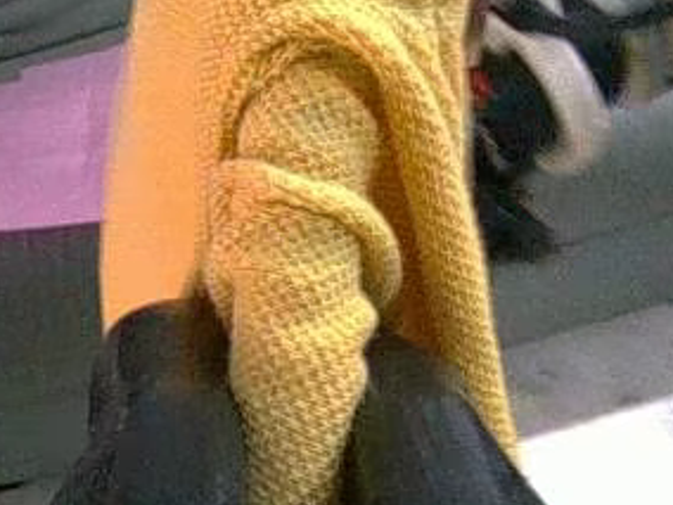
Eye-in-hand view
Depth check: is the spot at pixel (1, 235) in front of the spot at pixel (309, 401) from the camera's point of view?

no

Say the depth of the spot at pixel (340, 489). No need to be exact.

70mm

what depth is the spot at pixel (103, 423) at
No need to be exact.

70mm

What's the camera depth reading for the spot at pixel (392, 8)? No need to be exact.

89mm

